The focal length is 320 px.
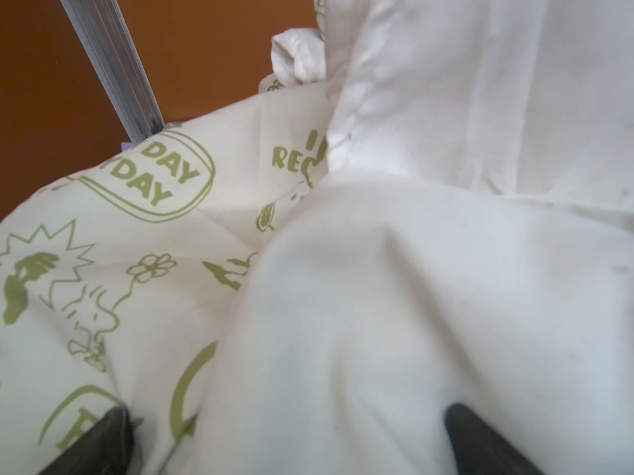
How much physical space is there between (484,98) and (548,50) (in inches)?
0.60

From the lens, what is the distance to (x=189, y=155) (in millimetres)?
153

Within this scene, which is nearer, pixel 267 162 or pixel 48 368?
pixel 48 368

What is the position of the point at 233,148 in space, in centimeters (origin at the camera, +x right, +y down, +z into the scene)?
(-4.3, -4.2, 16.1)

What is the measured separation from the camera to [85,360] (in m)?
0.091

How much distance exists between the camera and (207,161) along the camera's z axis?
0.155 m

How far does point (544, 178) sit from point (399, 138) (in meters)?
0.040

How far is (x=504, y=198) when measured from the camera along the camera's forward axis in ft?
0.313

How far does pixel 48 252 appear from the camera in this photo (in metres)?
0.111

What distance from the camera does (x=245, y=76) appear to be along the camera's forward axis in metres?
0.417

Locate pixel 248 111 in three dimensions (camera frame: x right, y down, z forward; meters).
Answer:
(-0.036, -0.061, 0.167)

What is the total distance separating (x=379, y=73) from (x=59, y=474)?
0.113m

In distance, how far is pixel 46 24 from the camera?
1.030 ft

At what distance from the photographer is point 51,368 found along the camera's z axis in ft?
0.296

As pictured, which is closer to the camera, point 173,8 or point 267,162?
point 267,162

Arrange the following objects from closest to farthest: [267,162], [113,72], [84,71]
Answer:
[267,162] → [84,71] → [113,72]

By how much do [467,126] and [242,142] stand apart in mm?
108

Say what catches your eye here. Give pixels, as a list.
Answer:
- printed cream cloth (101,267)
- white cloth (464,307)
